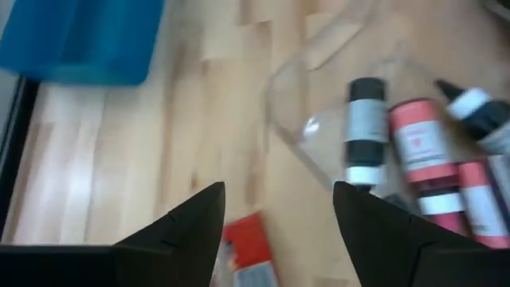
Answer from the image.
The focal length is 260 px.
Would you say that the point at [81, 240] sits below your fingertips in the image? Yes.
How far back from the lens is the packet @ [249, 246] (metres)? ~0.247 meters.
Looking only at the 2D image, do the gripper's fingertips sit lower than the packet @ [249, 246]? No.
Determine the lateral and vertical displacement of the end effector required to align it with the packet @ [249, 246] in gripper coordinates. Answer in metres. Left 0.018 meters, then down 0.120 meters.
